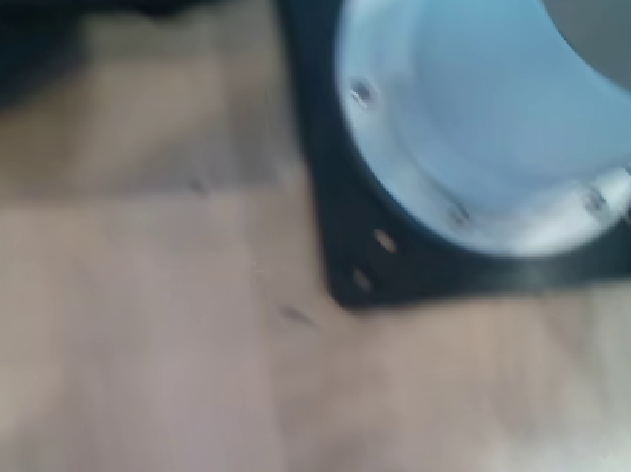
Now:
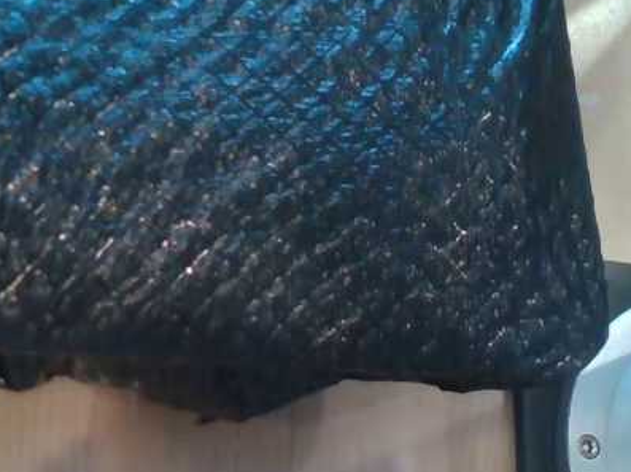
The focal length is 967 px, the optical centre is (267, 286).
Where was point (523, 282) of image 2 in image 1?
out of view
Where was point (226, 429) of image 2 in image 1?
out of view
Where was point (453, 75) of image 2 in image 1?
out of view
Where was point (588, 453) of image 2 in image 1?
[367, 102]
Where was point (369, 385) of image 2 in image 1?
[139, 72]
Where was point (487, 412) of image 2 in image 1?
[266, 82]
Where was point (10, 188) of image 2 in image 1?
out of view
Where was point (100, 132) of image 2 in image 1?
out of view
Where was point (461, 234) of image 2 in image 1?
out of view
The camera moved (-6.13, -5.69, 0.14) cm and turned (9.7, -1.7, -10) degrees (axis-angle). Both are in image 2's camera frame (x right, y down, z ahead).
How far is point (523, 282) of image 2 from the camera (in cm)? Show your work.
Same point in image 1: out of view, so can't triangulate
Estimated depth ~ 25.3 cm
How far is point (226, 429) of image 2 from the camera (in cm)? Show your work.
Same point in image 1: out of view, so can't triangulate
Estimated depth ~ 32.4 cm
